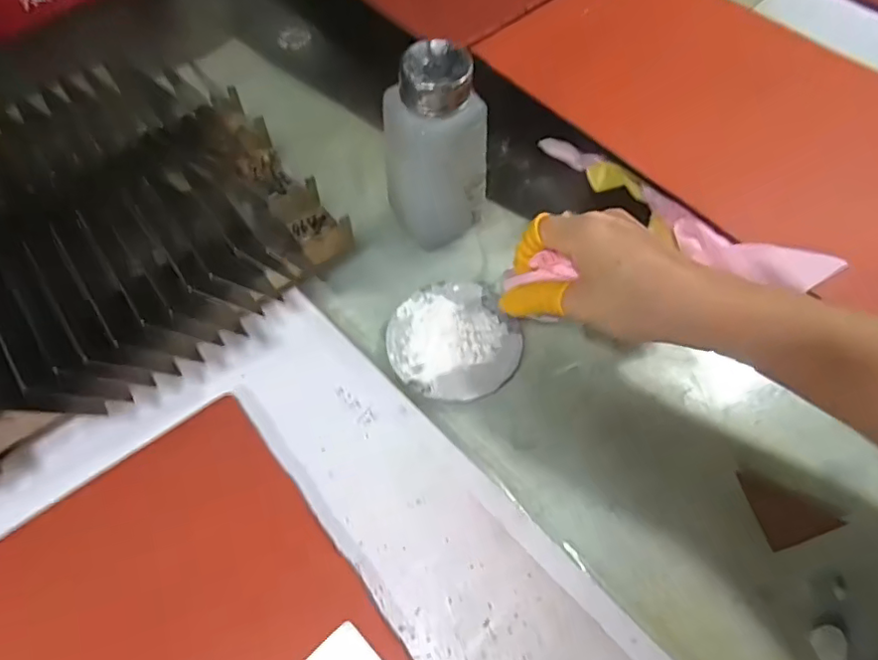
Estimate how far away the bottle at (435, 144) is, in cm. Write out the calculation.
Opposite edges: (435, 39), (435, 249)
True span ≈ 13.1 cm
Span in pixels = 249 − 39 = 210 px
Focal length ≈ 580 px
Depth = focal length × true span ÷ span in pixels = 580 × 13.1 ÷ 210 = 36.2 cm
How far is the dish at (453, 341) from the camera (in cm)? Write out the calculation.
Opposite edges: (384, 341), (523, 341)
True span ≈ 8.9 cm
Span in pixels = 523 − 384 = 139 px
Depth = focal length × true span ÷ span in pixels = 580 × 8.9 ÷ 139 = 37.1 cm
